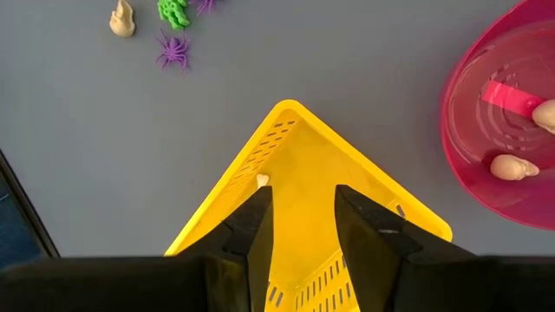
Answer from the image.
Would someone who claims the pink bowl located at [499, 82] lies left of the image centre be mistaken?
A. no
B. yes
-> B
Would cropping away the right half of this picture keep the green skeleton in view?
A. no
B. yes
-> B
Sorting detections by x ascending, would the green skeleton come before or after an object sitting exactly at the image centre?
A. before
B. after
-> A
